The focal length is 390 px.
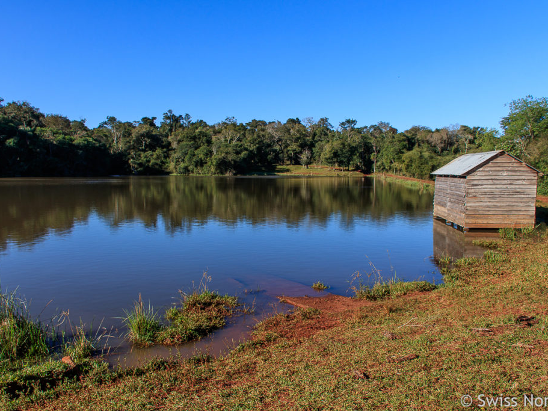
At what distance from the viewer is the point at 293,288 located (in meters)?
11.1

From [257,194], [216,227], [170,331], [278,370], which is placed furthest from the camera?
[257,194]

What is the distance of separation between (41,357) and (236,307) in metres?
4.06

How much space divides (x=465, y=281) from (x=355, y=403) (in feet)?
23.7

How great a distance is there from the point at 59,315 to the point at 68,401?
15.4ft

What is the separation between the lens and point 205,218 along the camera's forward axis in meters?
25.0

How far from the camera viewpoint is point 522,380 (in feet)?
15.0

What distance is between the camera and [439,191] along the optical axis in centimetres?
2284

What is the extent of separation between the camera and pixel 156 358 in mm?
6471

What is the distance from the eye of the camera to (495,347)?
220 inches

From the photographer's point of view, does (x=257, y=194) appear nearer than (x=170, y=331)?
No

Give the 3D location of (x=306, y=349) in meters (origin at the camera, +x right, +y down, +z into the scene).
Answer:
(0.53, 2.33, 6.32)

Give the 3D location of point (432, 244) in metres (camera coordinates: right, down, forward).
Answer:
(6.99, 1.73, 17.17)

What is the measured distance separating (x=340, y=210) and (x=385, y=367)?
24.5 meters

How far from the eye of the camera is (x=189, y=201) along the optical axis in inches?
1380

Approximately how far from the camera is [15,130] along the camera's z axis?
7901 centimetres

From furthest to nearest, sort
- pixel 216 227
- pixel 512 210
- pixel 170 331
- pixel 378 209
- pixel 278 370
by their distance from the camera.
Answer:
1. pixel 378 209
2. pixel 216 227
3. pixel 512 210
4. pixel 170 331
5. pixel 278 370

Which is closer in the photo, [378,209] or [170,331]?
[170,331]

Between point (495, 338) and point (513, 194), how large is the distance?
14.4 m

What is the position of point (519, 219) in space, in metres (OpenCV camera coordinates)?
(11.36, 0.67, 17.87)

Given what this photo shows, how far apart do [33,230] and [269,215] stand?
13.4 meters

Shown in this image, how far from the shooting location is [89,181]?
66711 mm

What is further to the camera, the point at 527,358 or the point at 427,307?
the point at 427,307
